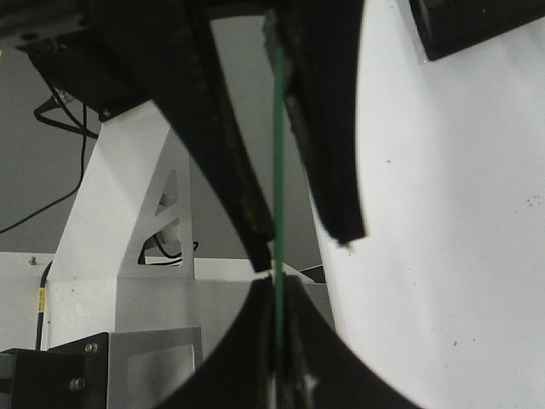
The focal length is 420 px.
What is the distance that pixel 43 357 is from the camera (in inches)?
10.32

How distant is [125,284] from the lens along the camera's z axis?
366mm

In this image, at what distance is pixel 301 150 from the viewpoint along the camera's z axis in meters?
0.095

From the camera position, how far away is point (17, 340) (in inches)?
15.95

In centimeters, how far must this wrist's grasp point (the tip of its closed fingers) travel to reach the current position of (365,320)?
13.5

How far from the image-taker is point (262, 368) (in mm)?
72

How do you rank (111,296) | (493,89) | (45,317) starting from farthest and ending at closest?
(45,317)
(111,296)
(493,89)

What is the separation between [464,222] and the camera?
232 millimetres

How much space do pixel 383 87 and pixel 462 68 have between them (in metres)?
0.048

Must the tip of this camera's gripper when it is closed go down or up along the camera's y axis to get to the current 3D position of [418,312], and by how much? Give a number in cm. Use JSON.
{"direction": "down", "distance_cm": 3.1}

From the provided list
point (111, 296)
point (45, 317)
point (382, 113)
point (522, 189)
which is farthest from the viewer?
point (45, 317)

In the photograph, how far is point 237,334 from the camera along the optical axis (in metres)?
0.084

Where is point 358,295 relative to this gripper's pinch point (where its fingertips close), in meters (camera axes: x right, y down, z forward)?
(0.047, 0.026, 0.126)

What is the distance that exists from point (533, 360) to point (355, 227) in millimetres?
159

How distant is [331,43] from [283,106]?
2.0 centimetres

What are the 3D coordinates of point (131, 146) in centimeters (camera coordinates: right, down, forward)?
(-13.0, -4.4, 37.7)

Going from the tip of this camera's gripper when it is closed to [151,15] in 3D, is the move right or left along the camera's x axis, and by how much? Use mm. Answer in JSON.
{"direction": "left", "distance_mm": 22}

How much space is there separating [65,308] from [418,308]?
0.314m

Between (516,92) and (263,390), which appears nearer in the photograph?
(263,390)

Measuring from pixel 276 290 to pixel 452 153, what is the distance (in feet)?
0.608

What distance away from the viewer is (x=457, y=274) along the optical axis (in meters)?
0.224

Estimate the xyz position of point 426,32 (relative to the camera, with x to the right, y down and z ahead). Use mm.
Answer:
(99, -107, 276)

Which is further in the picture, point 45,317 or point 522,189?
point 45,317

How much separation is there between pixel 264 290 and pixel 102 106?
1.142ft

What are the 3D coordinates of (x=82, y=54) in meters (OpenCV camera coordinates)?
(-0.158, -0.115, 0.344)

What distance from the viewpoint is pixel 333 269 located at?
25.6 centimetres

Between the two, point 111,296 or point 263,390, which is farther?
point 111,296
